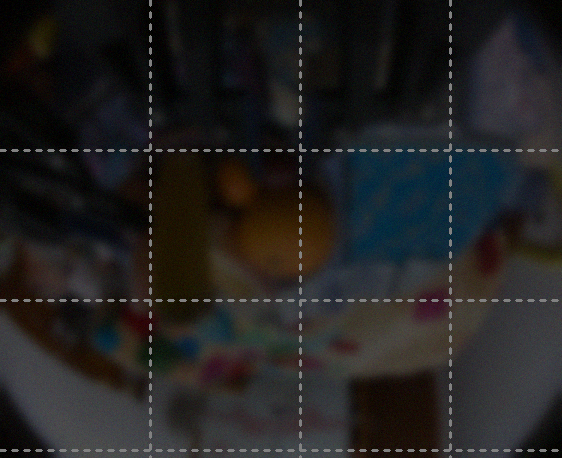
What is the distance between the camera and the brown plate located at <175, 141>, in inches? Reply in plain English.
In camera coordinates, the brown plate located at <175, 141> has a depth of 4.8 inches.
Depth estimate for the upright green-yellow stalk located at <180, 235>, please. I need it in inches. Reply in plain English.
From where the picture was taken, the upright green-yellow stalk located at <180, 235> is about 4.0 inches away.
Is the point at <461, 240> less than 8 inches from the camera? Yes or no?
No.
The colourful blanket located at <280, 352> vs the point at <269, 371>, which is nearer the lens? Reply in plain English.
Looking at the colourful blanket located at <280, 352> and the point at <269, 371>, the camera sits closer to the colourful blanket located at <280, 352>.
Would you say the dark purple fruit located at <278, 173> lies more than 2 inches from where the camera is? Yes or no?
Yes.
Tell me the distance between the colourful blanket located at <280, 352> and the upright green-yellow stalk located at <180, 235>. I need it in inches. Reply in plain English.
Going straight from the colourful blanket located at <280, 352> to the upright green-yellow stalk located at <180, 235> covers 22.4 inches.
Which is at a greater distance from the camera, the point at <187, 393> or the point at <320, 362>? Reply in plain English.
From the camera's viewpoint, the farther of the point at <187, 393> and the point at <320, 362> is the point at <187, 393>.
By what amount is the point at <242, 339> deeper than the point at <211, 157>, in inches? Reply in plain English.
From the viewpoint, the point at <242, 339> is farther than the point at <211, 157> by approximately 12.7 inches.
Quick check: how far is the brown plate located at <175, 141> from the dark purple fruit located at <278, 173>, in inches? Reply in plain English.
The straight-line distance between the brown plate located at <175, 141> and the dark purple fruit located at <278, 173> is 2.9 inches.
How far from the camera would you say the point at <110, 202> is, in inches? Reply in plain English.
The camera sees the point at <110, 202> at a depth of 3.4 inches.
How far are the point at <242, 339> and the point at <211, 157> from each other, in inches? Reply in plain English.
The actual distance between the point at <242, 339> and the point at <211, 157> is close to 17.7 inches.
